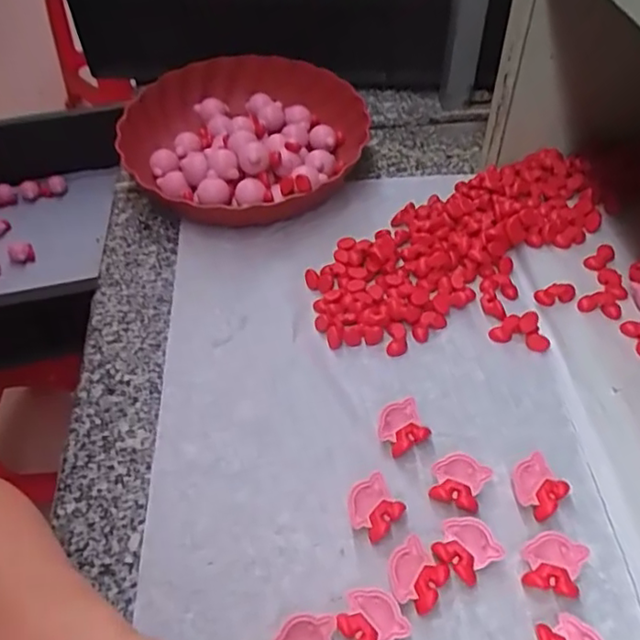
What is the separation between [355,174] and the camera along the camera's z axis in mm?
620

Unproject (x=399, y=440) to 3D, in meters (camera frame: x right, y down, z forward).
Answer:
(0.054, 0.082, 0.405)

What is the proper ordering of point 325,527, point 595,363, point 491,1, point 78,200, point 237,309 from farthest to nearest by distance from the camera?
1. point 78,200
2. point 491,1
3. point 237,309
4. point 595,363
5. point 325,527

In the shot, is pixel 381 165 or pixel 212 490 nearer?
pixel 212 490

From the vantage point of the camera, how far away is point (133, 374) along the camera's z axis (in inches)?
18.25

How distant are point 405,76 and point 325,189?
10.54 inches

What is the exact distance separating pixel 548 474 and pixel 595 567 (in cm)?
5.9

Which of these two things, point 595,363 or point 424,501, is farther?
point 595,363

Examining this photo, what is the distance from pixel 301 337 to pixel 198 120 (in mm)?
311

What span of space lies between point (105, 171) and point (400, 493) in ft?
2.75

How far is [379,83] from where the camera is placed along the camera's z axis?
713 mm

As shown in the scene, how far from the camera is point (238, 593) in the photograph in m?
0.36

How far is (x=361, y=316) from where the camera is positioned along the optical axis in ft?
1.57

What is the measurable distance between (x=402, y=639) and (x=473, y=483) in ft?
0.34

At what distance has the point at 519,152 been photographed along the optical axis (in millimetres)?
582

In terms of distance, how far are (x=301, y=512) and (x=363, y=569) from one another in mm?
54

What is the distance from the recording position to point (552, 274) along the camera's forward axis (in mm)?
504

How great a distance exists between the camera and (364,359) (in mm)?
469

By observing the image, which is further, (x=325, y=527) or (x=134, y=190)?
(x=134, y=190)

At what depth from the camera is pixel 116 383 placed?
0.46 metres

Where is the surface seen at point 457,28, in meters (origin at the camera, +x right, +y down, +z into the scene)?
(0.141, -0.300, 0.614)

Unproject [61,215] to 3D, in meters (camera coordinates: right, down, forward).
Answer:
(-0.414, -0.167, 0.955)

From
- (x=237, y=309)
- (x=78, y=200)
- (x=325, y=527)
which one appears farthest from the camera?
(x=78, y=200)
